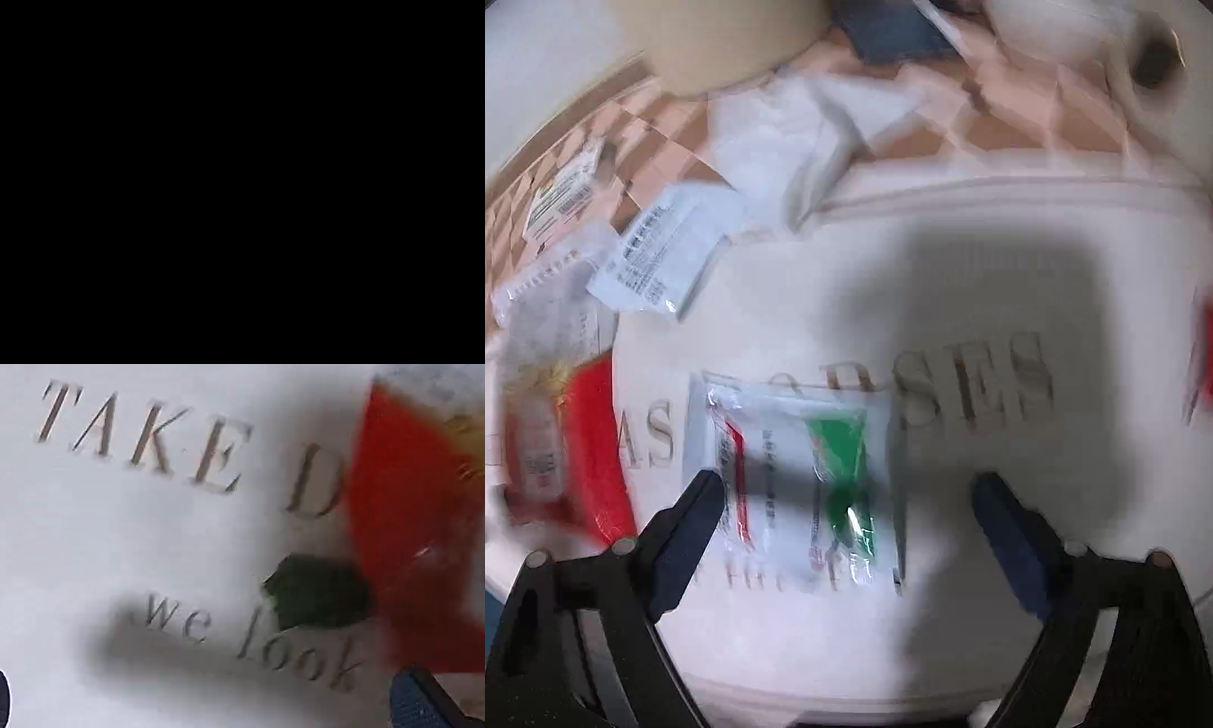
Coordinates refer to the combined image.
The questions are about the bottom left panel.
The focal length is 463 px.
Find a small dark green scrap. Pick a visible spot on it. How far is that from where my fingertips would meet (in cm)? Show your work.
Where the fingertips would meet: at (195, 652), depth ~ 13.1 cm
Small dark green scrap: at (319, 599), depth ~ 14.9 cm
Ahead = object depth - fingertip depth = 14.9 - 13.1 = 1.8 cm
Right of the fingertips ~ 4.1 cm
Down from the fingertips ~ -1.2 cm
Total distance = sqrt(ahead**2 + right**2 + down**2) = sqrt(1.8**2 + 4.1**2 + (-1.2)**2) = 4.6 cm
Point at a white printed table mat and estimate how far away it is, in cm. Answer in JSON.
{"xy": [43, 550], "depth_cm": 17.3}
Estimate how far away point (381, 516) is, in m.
0.15
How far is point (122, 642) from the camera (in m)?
0.16
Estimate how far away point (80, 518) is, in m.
0.17
